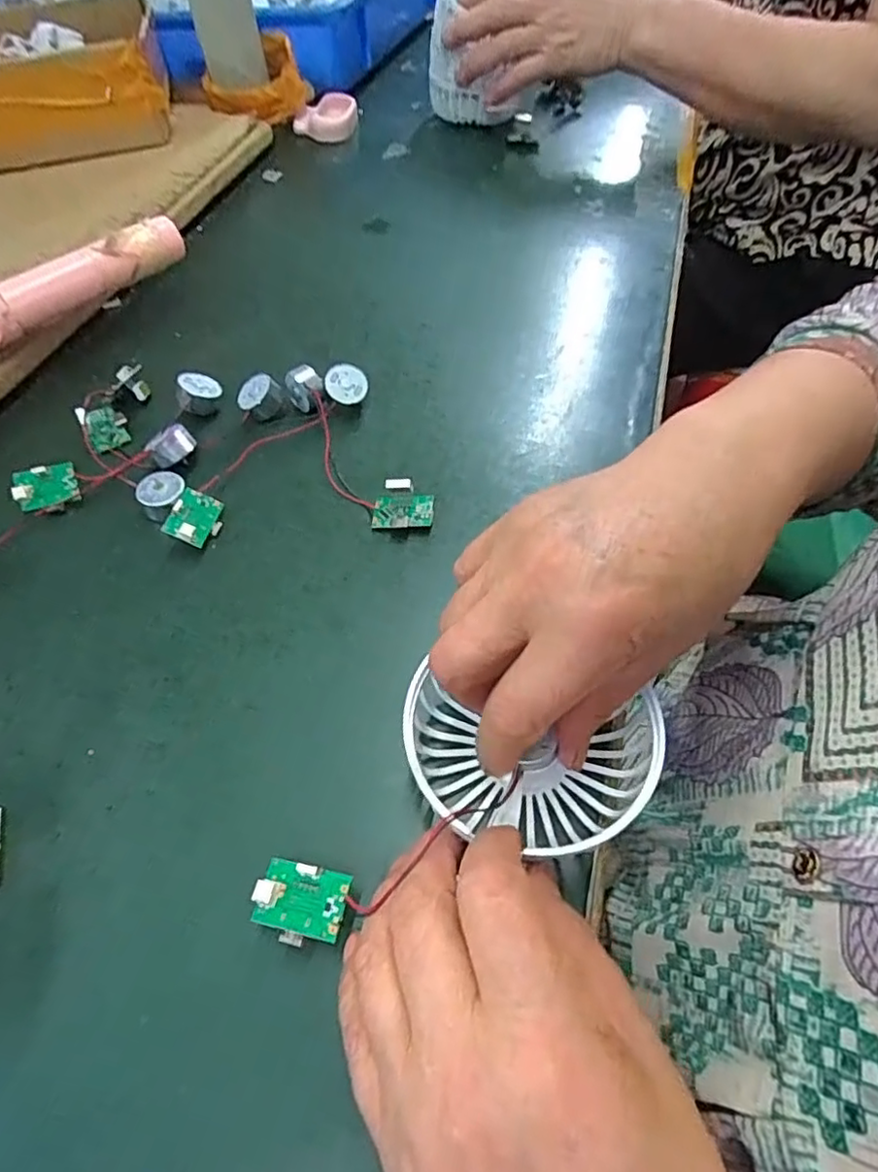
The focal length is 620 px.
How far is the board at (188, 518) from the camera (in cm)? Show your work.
Endpoints: (207, 494), (183, 543)
Physical size ≈ 2.7 cm
Size in the image = sqrt((207 - 183)^2 + (543 - 494)^2) = 55 px
Depth = focal length * physical size / size in the image = 620 * 2.7 / 55 = 30.4 cm
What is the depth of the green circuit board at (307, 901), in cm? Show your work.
Endpoints: (253, 890), (346, 912)
Physical size ≈ 3.1 cm
Size in the image = sqrt((346 - 253)^2 + (912 - 890)^2) = 96 px
Depth = focal length * physical size / size in the image = 620 * 3.1 / 96 = 20.0 cm
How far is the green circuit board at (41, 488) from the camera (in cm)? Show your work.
Endpoints: (11, 496), (78, 482)
Physical size ≈ 3.6 cm
Size in the image = sqrt((78 - 11)^2 + (496 - 482)^2) = 68 px
Depth = focal length * physical size / size in the image = 620 * 3.6 / 68 = 32.8 cm
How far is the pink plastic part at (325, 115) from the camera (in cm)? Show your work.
Endpoints: (293, 121), (358, 121)
Physical size ≈ 6.3 cm
Size in the image = 358 - 293 = 65 px
Depth = focal length * physical size / size in the image = 620 * 6.3 / 65 = 60.1 cm
